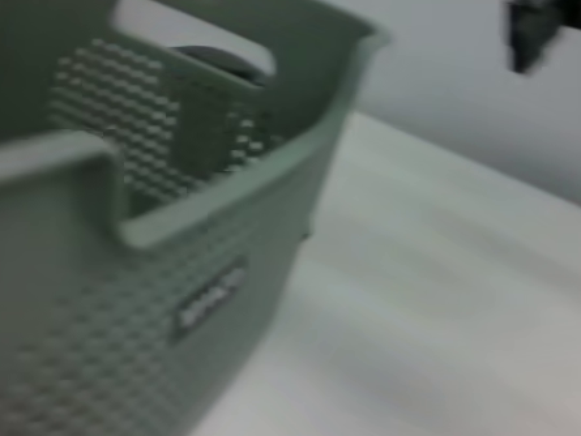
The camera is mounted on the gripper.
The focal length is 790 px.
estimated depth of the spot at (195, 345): 0.321m
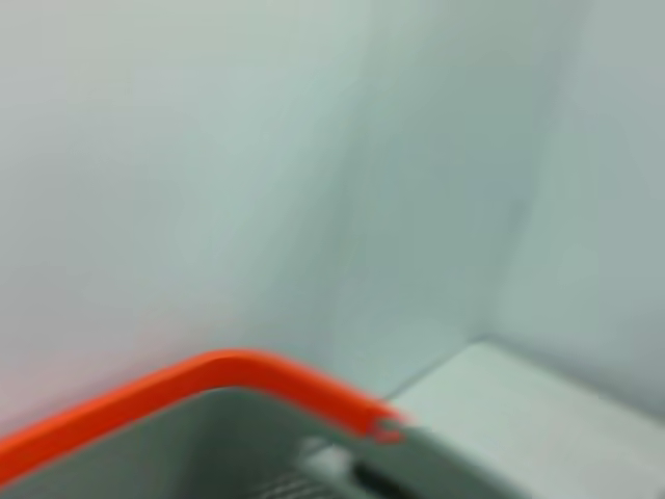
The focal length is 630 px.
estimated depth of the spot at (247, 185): 0.424m
